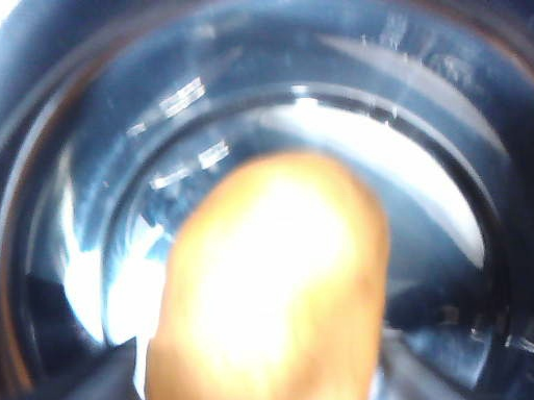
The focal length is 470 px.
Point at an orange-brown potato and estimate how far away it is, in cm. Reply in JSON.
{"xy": [262, 353], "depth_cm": 10.0}
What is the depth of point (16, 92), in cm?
12.3
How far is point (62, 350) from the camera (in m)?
0.152
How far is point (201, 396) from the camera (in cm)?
10.2
